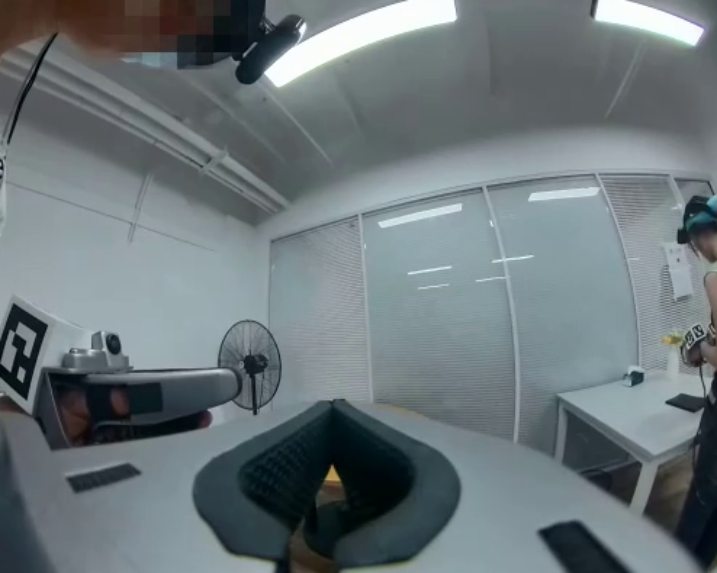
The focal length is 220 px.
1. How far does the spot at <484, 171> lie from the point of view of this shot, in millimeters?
approx. 1663 millimeters
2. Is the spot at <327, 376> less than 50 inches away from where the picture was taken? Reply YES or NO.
NO
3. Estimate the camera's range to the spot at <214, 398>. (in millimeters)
approx. 120 millimeters
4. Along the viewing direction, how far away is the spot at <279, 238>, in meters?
approx. 2.316 meters
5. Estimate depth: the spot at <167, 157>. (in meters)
approx. 1.458 meters
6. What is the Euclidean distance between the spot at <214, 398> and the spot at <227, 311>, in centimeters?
approx. 216.3 centimeters
